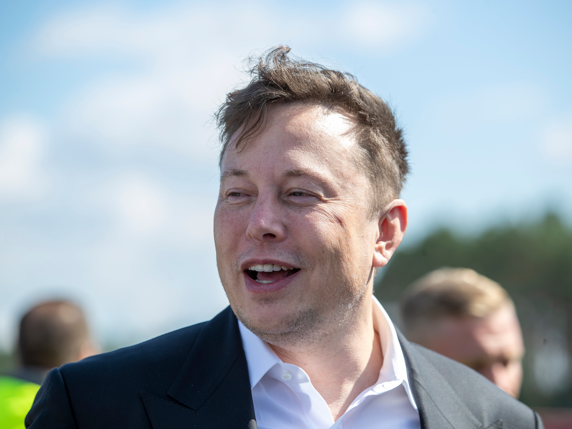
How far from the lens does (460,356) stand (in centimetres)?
382

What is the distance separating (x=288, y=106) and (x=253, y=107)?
17 centimetres

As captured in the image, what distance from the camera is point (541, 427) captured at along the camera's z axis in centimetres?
276

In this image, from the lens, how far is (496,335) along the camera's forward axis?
152 inches

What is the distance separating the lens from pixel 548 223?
33.8 meters

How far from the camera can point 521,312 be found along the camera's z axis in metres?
31.6

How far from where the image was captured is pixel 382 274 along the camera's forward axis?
4063cm

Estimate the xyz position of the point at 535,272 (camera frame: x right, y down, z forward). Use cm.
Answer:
(1511, 349, 3282)

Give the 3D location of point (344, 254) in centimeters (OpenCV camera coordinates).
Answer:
(26, 17, 236)

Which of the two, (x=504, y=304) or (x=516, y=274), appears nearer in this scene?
(x=504, y=304)

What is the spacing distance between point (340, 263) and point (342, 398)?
630 millimetres

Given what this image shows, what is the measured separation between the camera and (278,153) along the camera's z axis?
234 cm

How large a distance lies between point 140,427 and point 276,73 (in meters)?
1.65

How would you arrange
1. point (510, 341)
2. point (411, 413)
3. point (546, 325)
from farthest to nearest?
point (546, 325)
point (510, 341)
point (411, 413)

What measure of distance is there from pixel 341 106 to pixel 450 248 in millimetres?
39784

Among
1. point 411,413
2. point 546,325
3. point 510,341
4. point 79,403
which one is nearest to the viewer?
point 79,403

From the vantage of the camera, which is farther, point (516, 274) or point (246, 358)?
point (516, 274)

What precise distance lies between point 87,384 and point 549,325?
3299 centimetres

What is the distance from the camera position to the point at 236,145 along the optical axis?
98.4 inches

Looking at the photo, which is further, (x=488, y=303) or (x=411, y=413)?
(x=488, y=303)

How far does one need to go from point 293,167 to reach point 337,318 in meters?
0.69

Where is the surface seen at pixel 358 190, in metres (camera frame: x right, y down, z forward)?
(0.33, -0.11, 2.50)

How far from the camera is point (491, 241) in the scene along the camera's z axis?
36522 mm
